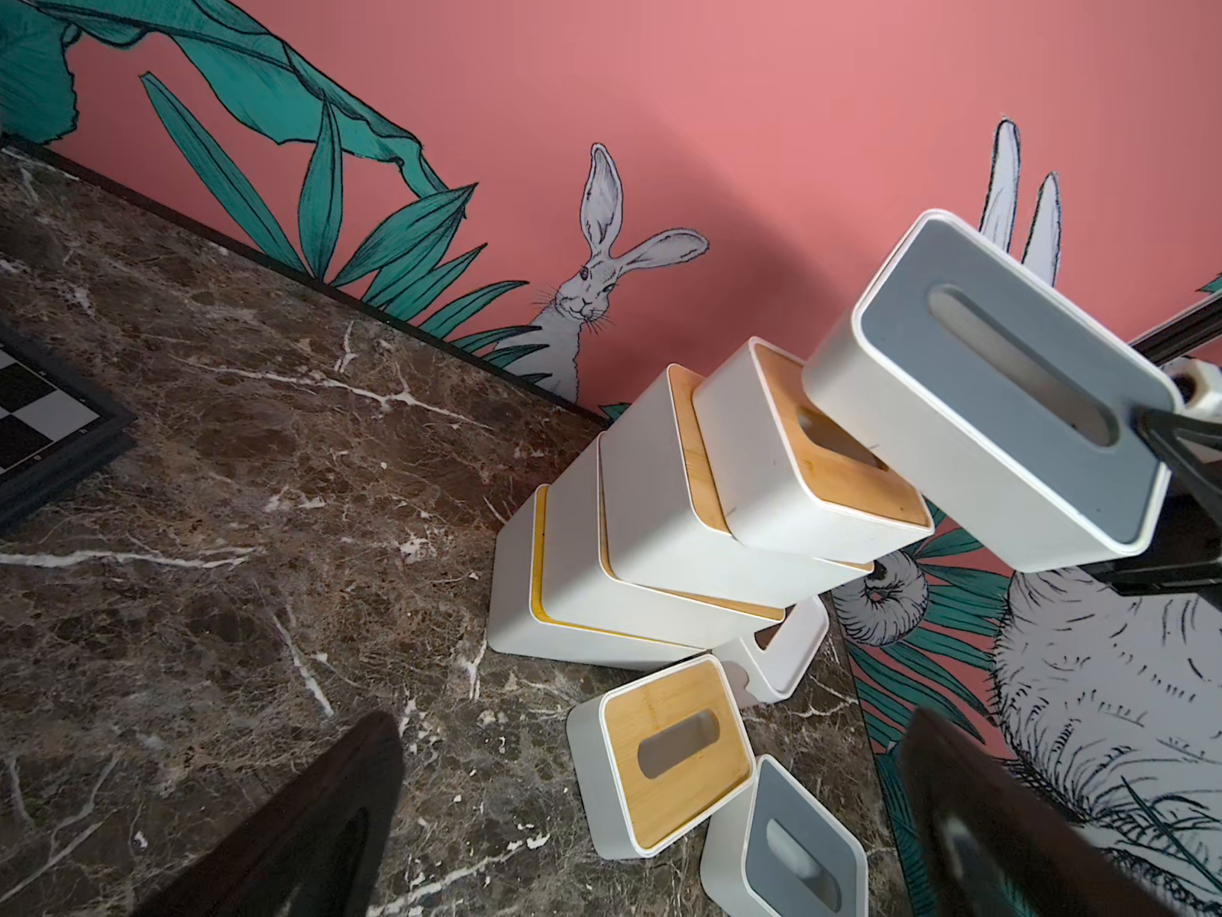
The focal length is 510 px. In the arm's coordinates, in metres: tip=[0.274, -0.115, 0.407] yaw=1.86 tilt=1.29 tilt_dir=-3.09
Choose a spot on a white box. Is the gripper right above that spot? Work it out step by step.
White box: pixel (809, 494)
Where the gripper would land: (257, 884)
Gap right in the image: about 0.152 m
Gap up in the image: about 0.149 m
Image right, in the arm's axes = (cos(yaw), sin(yaw)) = (cos(1.86), sin(1.86)) = (-0.285, 0.958)
Image up, in the arm's axes = (-sin(yaw), cos(yaw)) = (-0.958, -0.285)
Move = gap right * image right + gap up * image up = 0.152 * (-0.285, 0.958) + 0.149 * (-0.958, -0.285) = (-0.186, 0.103) m
Target = tip + move = (0.274, -0.115) + (-0.186, 0.103) = (0.088, -0.012) m
Distance to move = sqrt((-0.186)^2 + 0.103^2) = 0.213 m
Lined up (within 0.02 m)? 0.213 >= 0.02, so no
